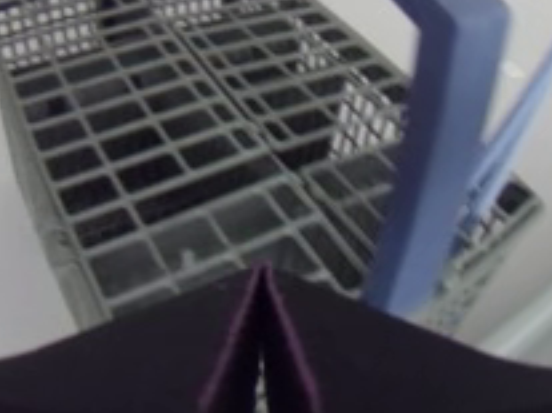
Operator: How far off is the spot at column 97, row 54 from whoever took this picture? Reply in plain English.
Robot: Measured from the camera, the spot at column 97, row 54 is 8.5 inches away.
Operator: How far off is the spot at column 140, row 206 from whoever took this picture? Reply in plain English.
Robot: Measured from the camera, the spot at column 140, row 206 is 7.0 inches away.
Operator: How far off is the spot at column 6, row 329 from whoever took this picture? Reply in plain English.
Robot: Measured from the camera, the spot at column 6, row 329 is 10.6 inches away.
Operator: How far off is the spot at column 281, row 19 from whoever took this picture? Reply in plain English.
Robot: Measured from the camera, the spot at column 281, row 19 is 9.5 inches away.
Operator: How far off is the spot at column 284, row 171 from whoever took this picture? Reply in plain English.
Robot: Measured from the camera, the spot at column 284, row 171 is 7.7 inches away.
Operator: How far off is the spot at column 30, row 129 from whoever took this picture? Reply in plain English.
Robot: Measured from the camera, the spot at column 30, row 129 is 7.3 inches away.
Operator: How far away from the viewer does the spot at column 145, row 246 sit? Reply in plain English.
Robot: From the lens, the spot at column 145, row 246 is about 6.5 inches away.
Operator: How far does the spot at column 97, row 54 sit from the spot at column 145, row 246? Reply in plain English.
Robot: Straight-line distance, the spot at column 145, row 246 to the spot at column 97, row 54: 3.6 inches.
